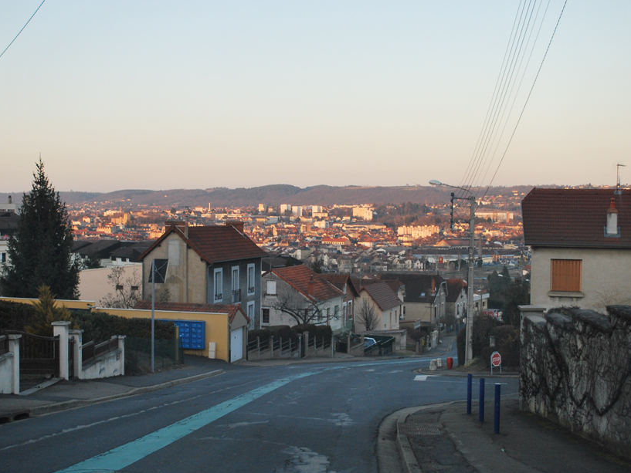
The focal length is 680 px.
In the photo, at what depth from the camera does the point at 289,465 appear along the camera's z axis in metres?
9.43

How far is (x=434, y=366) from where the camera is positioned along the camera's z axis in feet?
124

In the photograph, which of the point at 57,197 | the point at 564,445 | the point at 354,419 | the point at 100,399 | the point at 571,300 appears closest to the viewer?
the point at 564,445

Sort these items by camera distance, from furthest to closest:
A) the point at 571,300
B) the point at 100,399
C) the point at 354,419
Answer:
the point at 571,300 → the point at 100,399 → the point at 354,419

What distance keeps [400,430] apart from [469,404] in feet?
6.80

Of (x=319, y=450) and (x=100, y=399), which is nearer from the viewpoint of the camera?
(x=319, y=450)

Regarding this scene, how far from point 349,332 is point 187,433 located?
53.7 metres

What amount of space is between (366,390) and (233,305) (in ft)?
50.8

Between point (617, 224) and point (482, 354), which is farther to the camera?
point (482, 354)

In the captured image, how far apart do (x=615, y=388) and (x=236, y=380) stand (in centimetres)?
1904

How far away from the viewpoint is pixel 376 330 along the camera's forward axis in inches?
2944

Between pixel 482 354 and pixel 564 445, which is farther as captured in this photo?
pixel 482 354

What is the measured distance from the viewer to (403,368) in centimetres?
3945

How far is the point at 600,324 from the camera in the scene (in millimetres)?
9641

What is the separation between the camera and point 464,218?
139ft

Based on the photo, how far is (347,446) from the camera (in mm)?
11287

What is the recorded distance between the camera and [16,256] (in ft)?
141

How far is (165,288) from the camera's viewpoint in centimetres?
4353

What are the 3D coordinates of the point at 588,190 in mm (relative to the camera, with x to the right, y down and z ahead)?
(13157, -2193, 33199)

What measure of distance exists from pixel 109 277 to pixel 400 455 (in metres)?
42.1

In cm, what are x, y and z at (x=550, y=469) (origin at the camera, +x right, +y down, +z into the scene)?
(290, 289, 844)

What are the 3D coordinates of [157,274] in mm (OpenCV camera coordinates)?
(-7166, 1716, 30447)

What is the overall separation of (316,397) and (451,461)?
10.6 meters
